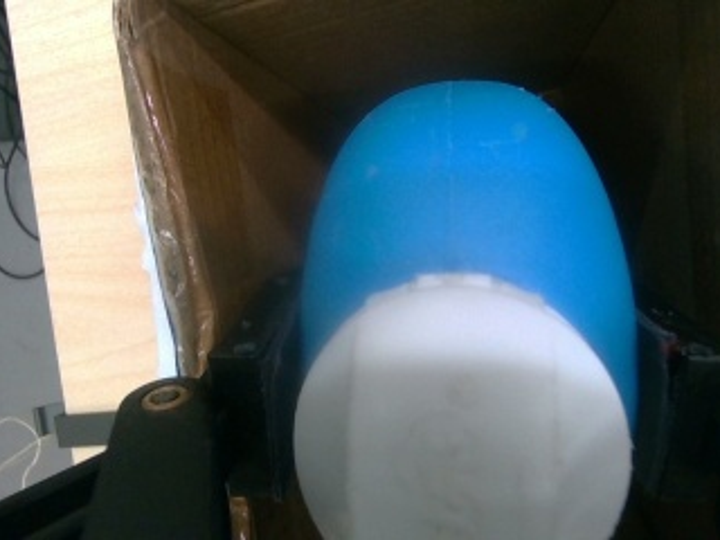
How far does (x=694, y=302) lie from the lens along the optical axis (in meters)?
0.076

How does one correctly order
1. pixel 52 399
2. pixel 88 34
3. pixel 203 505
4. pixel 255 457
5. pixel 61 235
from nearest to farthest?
pixel 203 505, pixel 255 457, pixel 88 34, pixel 61 235, pixel 52 399

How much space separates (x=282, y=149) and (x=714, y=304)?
3.62 inches

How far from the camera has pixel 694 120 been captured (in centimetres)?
8.5

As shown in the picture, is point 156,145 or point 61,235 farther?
point 61,235

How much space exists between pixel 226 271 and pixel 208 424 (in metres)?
0.026

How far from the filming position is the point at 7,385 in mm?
1187

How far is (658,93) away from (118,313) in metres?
0.308

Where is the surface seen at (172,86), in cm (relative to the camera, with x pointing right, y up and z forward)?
(-3.4, 3.3, 9.2)

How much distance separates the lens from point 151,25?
0.287 feet

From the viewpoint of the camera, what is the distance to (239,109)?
9.5cm

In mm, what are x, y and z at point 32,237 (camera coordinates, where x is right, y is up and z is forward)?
(-716, 72, 1130)

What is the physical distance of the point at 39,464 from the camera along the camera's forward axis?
1183 millimetres

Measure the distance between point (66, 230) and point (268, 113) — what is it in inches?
10.23

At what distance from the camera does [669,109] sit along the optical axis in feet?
0.309

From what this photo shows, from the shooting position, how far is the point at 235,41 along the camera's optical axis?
0.091 m

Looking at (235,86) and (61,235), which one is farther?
(61,235)
